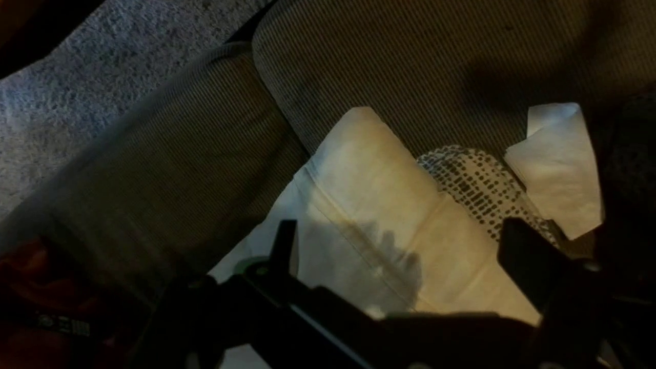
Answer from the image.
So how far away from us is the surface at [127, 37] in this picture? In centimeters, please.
Around 101.5 centimetres.

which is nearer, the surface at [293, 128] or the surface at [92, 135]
The surface at [293, 128].

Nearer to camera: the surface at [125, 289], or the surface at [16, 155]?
The surface at [125, 289].

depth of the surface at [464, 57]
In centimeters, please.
Around 48.2 centimetres.

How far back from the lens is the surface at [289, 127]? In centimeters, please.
Around 57.5 centimetres.

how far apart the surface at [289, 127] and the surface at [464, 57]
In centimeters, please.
Around 26.3 centimetres.

